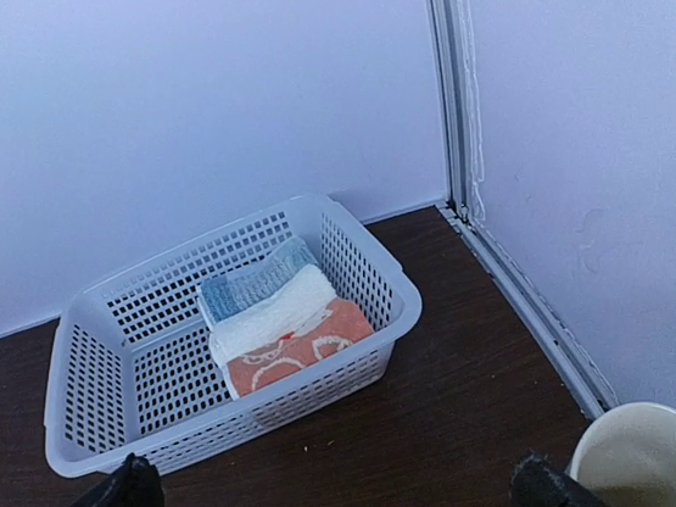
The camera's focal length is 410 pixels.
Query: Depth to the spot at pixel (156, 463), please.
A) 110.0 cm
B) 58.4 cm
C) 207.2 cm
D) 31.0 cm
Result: D) 31.0 cm
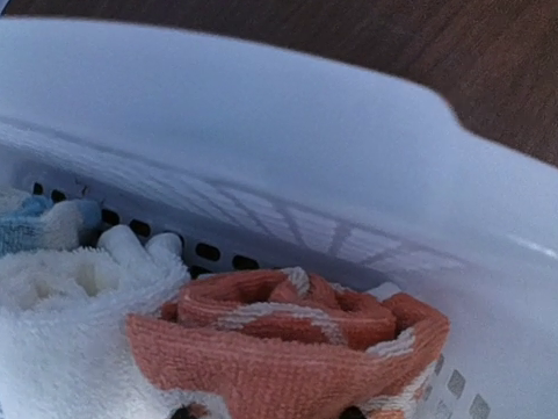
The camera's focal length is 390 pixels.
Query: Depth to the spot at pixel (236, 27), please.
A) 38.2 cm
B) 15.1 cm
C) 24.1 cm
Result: B) 15.1 cm
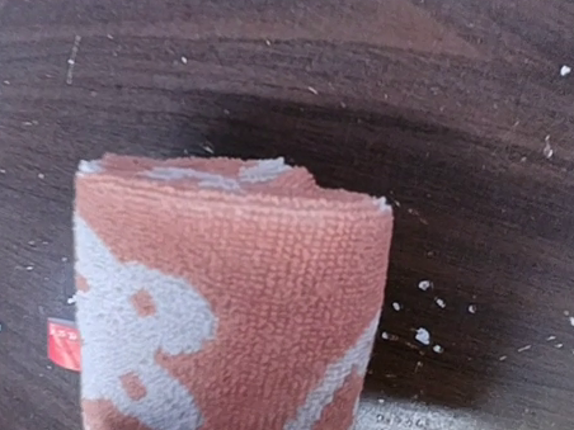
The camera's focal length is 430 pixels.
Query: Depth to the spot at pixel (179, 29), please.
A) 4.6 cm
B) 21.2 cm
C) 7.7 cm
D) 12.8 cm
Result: D) 12.8 cm
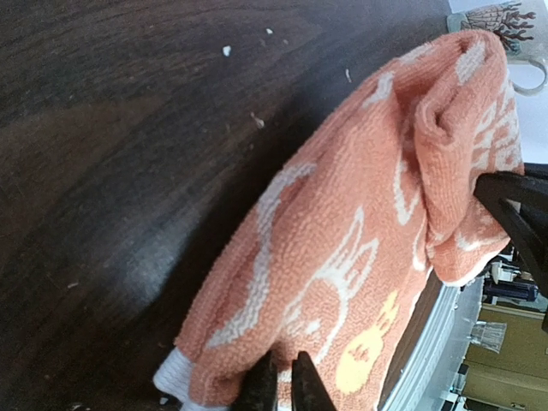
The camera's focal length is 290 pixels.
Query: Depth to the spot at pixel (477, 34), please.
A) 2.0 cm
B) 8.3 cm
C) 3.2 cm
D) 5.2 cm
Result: B) 8.3 cm
